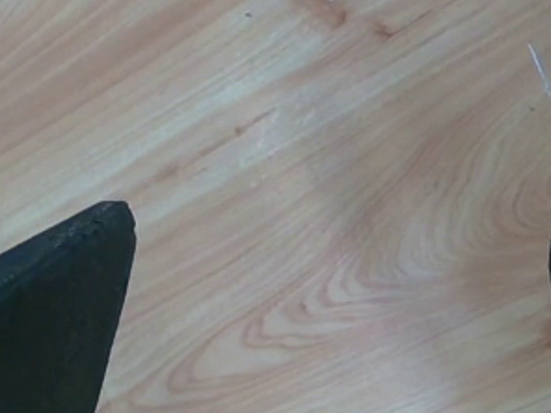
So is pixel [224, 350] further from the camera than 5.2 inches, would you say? yes
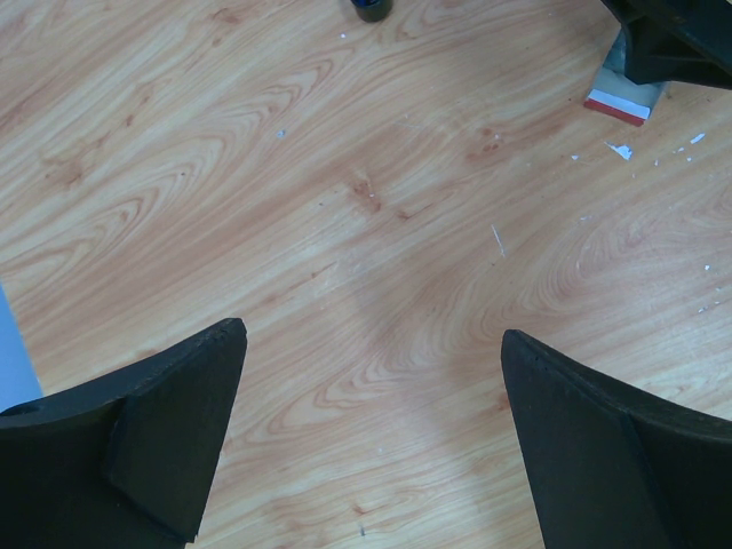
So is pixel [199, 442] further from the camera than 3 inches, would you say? yes
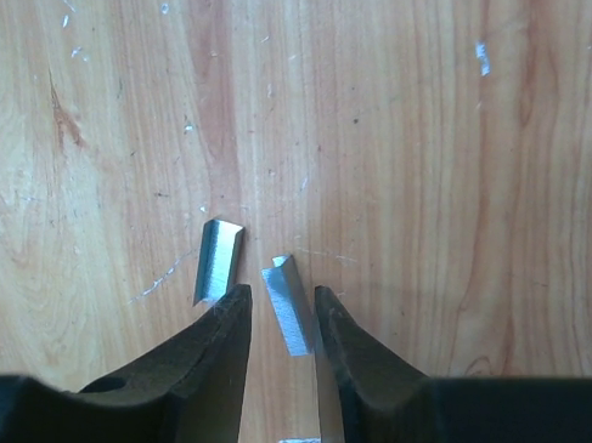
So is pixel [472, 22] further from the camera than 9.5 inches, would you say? no
